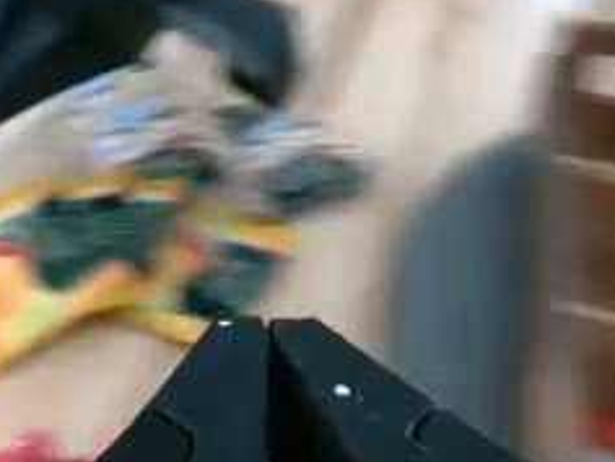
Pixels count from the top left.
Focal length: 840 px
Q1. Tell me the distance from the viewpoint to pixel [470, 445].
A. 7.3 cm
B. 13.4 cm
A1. A

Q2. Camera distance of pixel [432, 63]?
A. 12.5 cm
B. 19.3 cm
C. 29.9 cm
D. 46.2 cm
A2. D

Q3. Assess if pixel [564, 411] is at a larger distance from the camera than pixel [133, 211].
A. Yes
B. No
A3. B

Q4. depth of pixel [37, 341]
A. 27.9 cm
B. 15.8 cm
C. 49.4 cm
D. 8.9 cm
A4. A

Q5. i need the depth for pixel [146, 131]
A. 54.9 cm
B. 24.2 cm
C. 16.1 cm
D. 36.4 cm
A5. D

